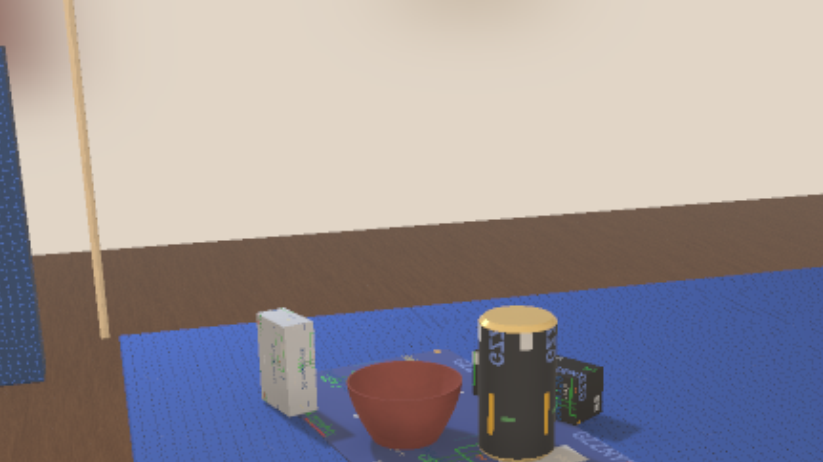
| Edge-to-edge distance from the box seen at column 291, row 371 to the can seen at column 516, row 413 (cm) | 17 |
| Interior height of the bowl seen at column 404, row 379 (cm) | 5 |
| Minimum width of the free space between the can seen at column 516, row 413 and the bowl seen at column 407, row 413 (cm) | 2 |
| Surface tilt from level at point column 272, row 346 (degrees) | 90 |
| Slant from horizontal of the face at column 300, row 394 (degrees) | 90 |
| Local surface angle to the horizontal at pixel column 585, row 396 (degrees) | 90 |
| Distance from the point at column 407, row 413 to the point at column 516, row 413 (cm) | 9 |
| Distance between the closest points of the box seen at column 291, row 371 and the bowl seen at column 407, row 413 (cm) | 6 |
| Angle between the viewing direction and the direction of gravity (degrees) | 77 |
